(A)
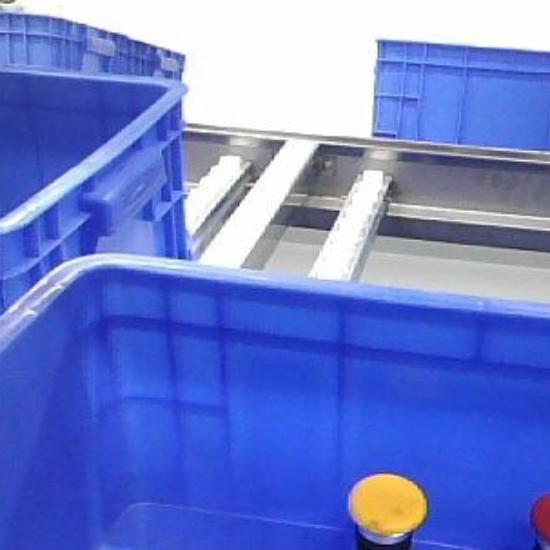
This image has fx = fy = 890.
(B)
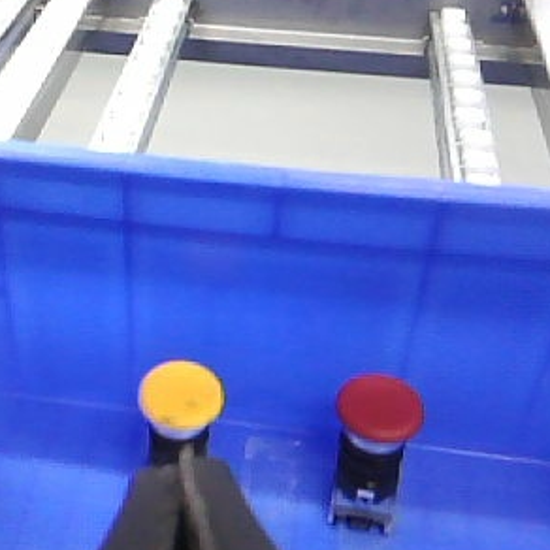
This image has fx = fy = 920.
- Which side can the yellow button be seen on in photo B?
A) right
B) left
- B) left
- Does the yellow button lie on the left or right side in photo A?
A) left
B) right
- B) right
